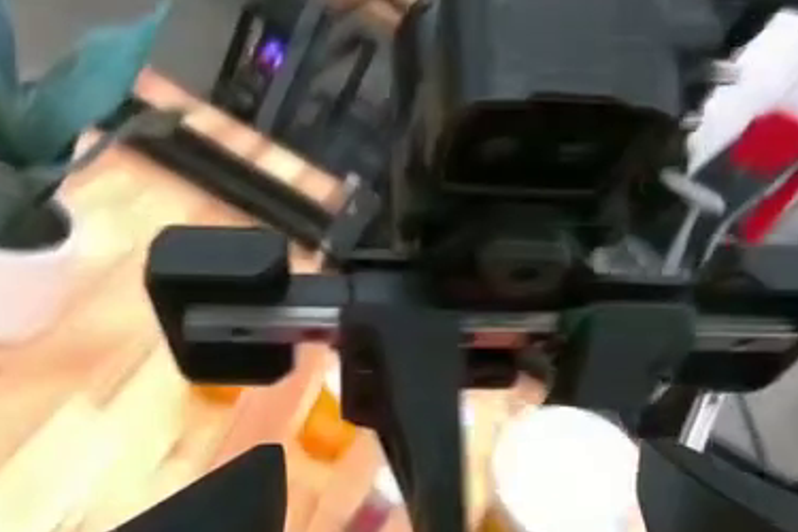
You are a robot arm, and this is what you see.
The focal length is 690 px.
**am I lined up on the white cap at (567, 458) to within 3 cm
True or false?**
True

**Quick check: fingertips to the white cap at (567, 458), along the approach axis, how far in cm? Reply in plain English.**
Approx. 0.9 cm.

